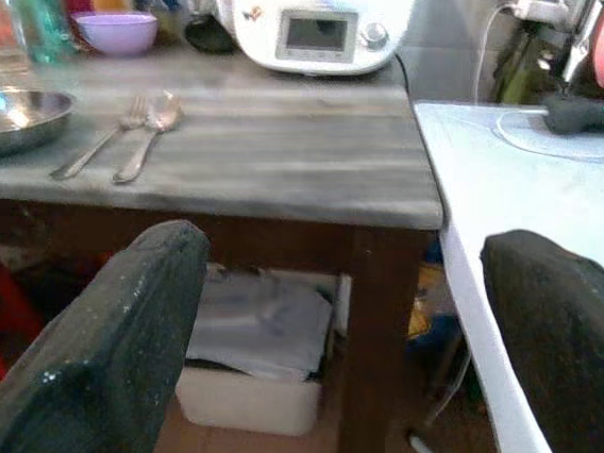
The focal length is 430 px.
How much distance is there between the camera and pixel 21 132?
0.411 meters

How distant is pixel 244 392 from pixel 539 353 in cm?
89.7

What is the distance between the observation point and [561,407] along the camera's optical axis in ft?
0.237

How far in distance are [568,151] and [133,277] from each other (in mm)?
508

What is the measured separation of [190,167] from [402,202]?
7.61 inches

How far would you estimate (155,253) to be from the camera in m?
0.078

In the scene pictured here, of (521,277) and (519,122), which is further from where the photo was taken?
(519,122)

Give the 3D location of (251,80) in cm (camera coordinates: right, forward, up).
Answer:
(-8.1, 70.0, 23.4)

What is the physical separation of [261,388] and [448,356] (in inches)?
16.21

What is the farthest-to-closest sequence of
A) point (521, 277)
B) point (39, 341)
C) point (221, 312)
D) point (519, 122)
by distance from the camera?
point (221, 312) → point (519, 122) → point (521, 277) → point (39, 341)

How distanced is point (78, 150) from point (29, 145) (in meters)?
0.043

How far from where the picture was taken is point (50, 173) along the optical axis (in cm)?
39.0

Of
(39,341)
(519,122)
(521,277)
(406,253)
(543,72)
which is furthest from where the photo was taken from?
(543,72)

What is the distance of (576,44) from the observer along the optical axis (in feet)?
1.875

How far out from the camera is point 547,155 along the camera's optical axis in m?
0.449

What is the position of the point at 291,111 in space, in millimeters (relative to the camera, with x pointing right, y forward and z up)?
(-13, 556, 147)

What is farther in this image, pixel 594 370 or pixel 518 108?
pixel 518 108

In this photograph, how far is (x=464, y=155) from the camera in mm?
445

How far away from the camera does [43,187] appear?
1.239 feet

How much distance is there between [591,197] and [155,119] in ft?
1.433

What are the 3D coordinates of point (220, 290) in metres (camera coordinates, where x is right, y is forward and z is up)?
(-0.178, 0.957, -0.141)

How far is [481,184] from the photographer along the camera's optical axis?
0.384m

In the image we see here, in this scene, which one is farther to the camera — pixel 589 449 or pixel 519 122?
pixel 519 122
